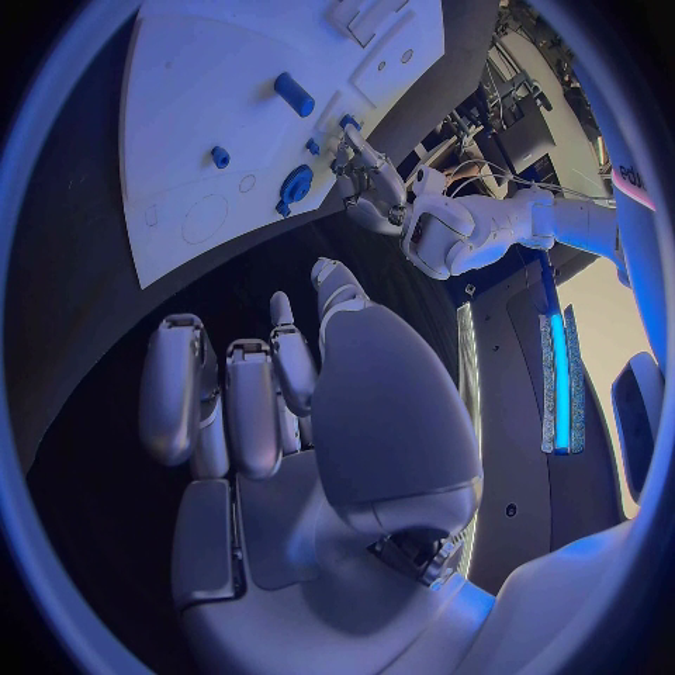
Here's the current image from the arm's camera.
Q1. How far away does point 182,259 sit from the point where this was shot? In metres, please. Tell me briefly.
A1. 0.19 metres, roughly.

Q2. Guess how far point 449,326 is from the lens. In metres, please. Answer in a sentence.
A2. The depth is 2.07 metres.

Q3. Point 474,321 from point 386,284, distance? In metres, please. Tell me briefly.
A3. About 1.79 metres, straight-line.

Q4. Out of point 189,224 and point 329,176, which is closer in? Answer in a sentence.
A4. Pretty sure it's point 189,224.

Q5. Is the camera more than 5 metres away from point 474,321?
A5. no

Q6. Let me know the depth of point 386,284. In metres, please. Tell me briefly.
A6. 1.27 metres, roughly.

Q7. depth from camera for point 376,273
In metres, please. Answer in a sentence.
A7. The depth is 1.22 metres.

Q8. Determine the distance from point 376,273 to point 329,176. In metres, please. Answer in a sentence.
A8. My estimate is 0.94 metres.

